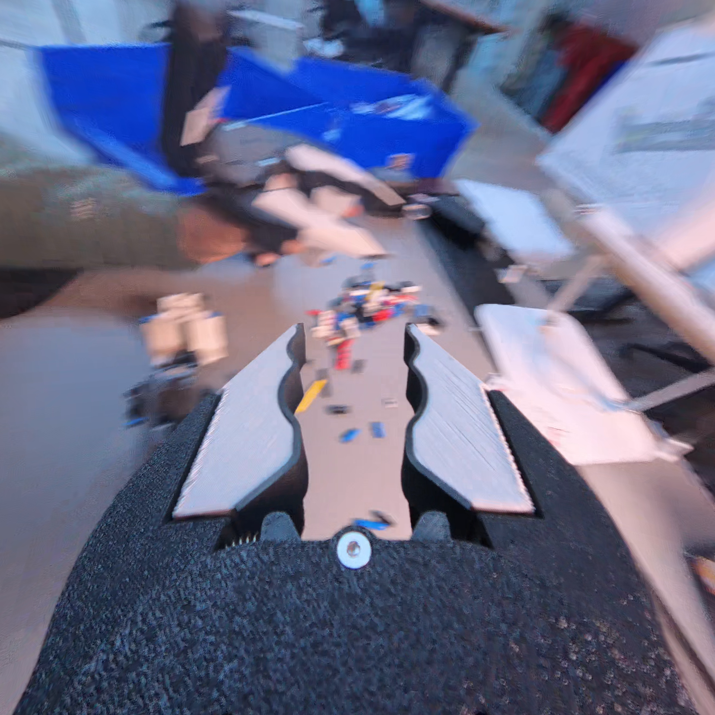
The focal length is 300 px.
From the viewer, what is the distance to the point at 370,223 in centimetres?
48.4

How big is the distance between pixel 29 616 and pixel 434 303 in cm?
43.7

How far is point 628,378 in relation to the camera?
1.54 meters

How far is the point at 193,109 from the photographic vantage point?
198 millimetres

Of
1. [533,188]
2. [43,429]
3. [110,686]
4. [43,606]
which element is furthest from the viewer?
[533,188]

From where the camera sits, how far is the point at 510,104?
435.6 cm

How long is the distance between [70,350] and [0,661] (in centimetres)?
20.2

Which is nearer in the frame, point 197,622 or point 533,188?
point 197,622

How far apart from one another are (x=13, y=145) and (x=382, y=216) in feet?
1.36

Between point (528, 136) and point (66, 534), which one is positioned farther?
point (528, 136)

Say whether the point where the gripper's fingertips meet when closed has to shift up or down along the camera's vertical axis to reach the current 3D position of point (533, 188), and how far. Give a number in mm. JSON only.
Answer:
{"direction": "up", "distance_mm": 1528}

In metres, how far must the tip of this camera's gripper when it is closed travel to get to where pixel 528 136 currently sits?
4.98

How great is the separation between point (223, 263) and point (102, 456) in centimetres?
23.0

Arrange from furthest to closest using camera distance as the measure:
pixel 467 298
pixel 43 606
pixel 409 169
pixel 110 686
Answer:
pixel 409 169 > pixel 467 298 > pixel 43 606 > pixel 110 686

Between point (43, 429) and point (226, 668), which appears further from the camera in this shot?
point (43, 429)

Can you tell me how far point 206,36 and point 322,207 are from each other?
0.14m

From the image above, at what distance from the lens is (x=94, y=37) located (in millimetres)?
2168

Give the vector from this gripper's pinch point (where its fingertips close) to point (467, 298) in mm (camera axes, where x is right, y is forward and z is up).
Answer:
(159, 283, 71)

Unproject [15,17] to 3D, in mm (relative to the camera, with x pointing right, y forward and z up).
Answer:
(-2351, 2060, 2333)

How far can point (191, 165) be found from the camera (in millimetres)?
225

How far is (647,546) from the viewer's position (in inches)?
11.28

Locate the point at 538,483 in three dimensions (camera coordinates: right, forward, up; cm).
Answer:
(4.0, 6.7, -2.8)

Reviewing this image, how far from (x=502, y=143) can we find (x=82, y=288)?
4.17m

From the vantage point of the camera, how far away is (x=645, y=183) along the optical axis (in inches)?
10.04

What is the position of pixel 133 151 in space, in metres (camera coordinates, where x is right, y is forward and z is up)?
(-0.325, 0.435, 0.298)

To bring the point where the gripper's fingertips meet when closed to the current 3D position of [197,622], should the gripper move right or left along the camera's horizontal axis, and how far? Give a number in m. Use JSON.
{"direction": "left", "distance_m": 0.023}

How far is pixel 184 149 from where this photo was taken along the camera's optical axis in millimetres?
221
